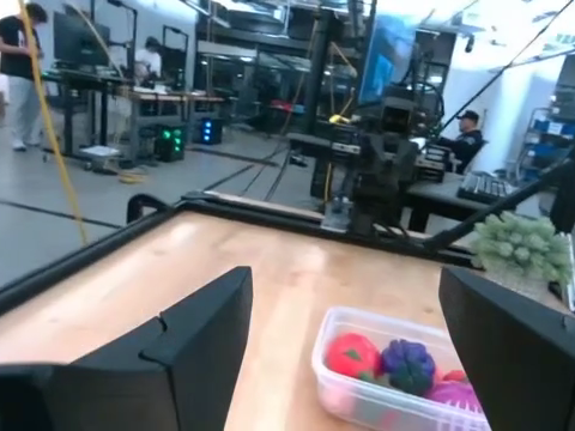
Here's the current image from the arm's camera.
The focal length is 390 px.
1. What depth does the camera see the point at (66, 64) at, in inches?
147.4
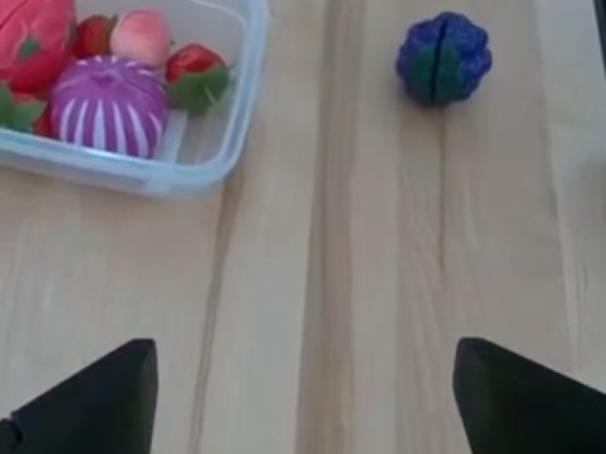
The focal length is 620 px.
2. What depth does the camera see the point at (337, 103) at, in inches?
14.1
